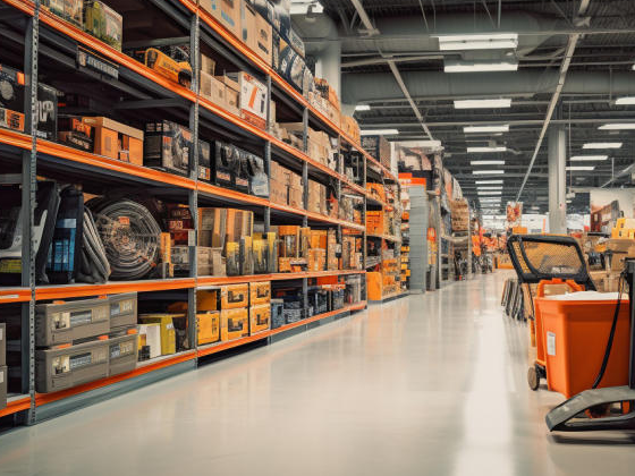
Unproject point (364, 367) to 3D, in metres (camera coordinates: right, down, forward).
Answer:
(0.36, 0.98, 4.18)

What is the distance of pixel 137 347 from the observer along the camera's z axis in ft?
12.1

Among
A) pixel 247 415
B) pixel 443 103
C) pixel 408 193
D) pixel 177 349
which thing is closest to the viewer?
pixel 247 415

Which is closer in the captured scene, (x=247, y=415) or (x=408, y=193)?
(x=247, y=415)

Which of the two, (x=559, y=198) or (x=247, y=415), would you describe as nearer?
(x=247, y=415)

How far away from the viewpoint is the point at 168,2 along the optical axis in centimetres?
418

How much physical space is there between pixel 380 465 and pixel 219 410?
1.19 meters

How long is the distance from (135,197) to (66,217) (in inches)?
50.4

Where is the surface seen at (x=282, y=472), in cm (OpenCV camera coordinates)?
(-12, 87, 209)

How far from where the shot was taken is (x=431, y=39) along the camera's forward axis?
12262 millimetres

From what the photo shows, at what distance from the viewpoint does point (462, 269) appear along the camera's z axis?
1008 inches

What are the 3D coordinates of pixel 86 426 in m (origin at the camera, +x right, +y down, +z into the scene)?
(-1.09, 0.91, 2.83)

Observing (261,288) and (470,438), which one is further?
(261,288)

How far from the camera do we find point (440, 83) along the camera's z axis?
592 inches

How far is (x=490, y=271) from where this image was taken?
33410mm

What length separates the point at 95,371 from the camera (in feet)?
10.5

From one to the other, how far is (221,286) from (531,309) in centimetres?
263

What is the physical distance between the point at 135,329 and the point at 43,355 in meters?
0.72

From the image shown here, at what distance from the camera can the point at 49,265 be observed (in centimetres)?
318

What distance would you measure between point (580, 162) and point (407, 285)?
18528 mm

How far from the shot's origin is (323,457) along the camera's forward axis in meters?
2.24

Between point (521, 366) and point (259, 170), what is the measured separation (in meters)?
2.99

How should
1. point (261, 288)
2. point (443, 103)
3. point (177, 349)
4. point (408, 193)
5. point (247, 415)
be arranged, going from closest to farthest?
1. point (247, 415)
2. point (177, 349)
3. point (261, 288)
4. point (408, 193)
5. point (443, 103)
